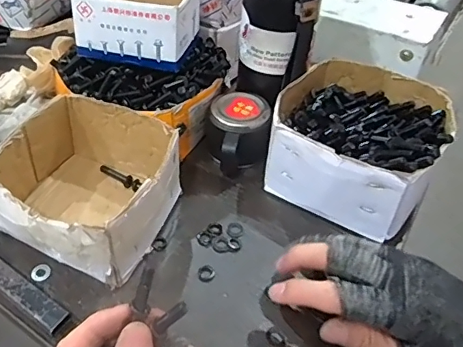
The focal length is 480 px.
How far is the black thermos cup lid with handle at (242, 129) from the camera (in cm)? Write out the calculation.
Endpoints: (234, 91), (234, 177)
True span ≈ 9.0 cm
Span in pixels = 177 - 91 = 86 px
Depth = focal length × true span / span in pixels = 480 × 9.0 / 86 = 50.2 cm
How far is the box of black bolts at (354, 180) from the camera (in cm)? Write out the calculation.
Endpoints: (274, 105), (430, 177)
True span ≈ 16.7 cm
Span in pixels = √((430 - 274)² + (177 - 105)²) = 172 px
Depth = focal length × true span / span in pixels = 480 × 16.7 / 172 = 46.6 cm
